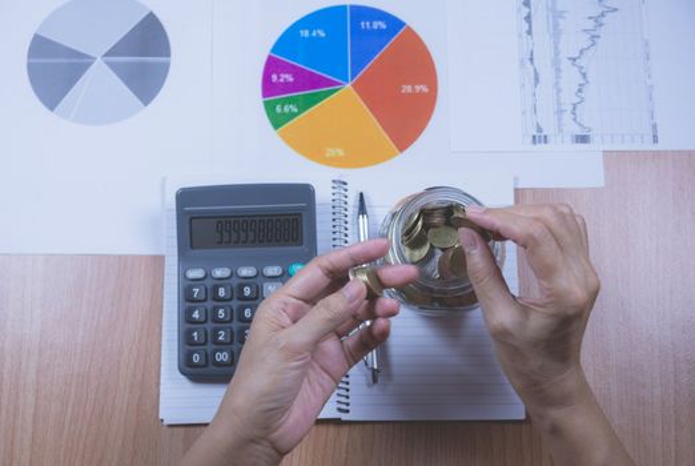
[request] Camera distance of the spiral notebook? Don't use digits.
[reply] sixty-four centimetres
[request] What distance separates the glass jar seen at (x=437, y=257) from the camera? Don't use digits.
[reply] sixty centimetres
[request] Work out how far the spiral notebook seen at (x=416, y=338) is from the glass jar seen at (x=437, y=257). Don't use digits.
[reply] eight centimetres
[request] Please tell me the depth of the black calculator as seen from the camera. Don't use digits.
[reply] sixty-four centimetres
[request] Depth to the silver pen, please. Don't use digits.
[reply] sixty-four centimetres
